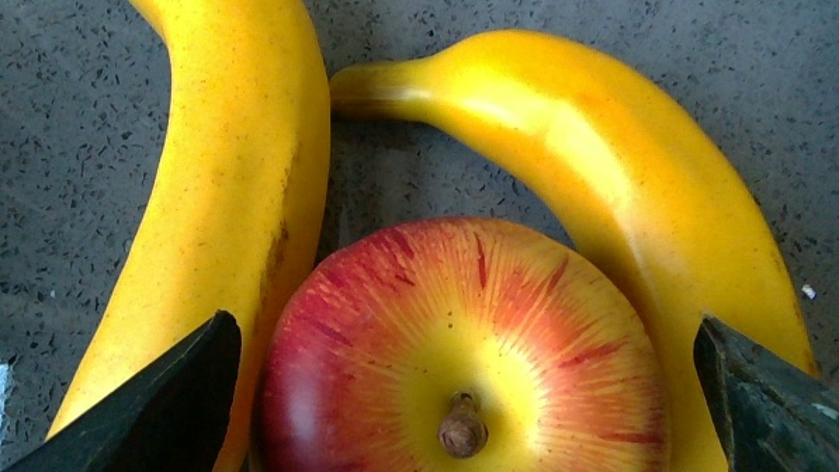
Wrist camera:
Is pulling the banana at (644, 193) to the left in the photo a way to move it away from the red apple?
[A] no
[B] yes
[A]

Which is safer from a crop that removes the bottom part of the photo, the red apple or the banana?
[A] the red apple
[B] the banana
[B]

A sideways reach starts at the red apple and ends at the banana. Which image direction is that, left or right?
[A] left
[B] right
[B]

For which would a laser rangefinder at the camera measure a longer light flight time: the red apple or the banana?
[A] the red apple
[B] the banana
[B]

